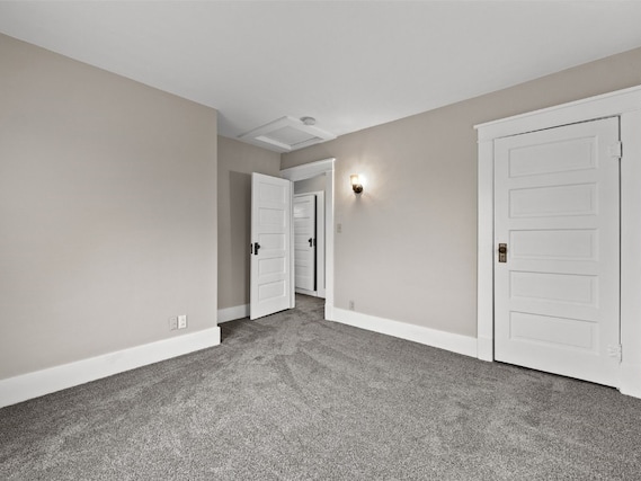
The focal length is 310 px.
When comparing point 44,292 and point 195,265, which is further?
point 195,265

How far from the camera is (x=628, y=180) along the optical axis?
87.3 inches

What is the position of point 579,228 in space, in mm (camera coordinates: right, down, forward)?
(2072, -99, 2422)

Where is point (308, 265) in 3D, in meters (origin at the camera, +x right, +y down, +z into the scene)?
(-0.25, 0.50, 6.20)

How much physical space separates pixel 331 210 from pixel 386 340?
1851 mm

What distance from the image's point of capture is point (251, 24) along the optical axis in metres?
2.02

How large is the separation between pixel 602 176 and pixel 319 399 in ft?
8.90

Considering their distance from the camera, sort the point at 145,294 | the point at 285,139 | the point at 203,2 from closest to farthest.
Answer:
1. the point at 203,2
2. the point at 145,294
3. the point at 285,139

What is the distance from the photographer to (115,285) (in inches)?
104

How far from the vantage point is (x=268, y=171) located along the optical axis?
4785mm

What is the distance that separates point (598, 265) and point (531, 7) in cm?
190

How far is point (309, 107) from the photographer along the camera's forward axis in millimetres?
3285

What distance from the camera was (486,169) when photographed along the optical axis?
2886mm

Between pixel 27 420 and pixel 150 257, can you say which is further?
pixel 150 257

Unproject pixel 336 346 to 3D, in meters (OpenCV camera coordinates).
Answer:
(0.17, 1.11, 3.22)

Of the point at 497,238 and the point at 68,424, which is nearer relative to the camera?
the point at 68,424

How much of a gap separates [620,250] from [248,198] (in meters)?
4.02

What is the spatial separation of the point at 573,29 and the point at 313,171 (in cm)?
307

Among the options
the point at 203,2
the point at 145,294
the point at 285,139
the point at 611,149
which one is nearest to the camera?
the point at 203,2

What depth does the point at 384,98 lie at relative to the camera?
3048mm

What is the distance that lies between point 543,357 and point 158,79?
13.6 feet

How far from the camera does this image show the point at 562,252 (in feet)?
8.21

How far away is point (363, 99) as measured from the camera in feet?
10.1
